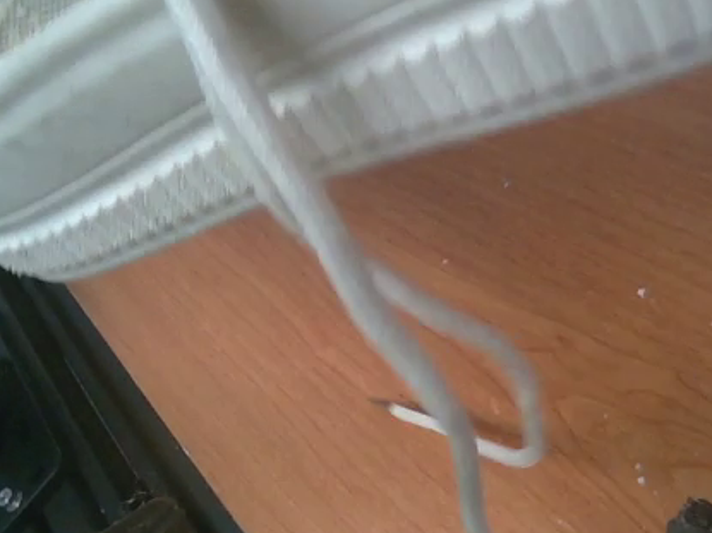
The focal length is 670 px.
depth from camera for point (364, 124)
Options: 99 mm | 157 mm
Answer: 99 mm
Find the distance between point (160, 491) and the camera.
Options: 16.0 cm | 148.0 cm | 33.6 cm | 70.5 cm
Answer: 33.6 cm
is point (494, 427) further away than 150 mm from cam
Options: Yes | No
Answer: Yes
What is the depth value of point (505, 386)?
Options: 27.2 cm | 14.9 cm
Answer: 27.2 cm
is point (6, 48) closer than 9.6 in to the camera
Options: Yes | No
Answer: Yes
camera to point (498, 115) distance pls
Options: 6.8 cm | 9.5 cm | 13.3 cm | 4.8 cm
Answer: 9.5 cm
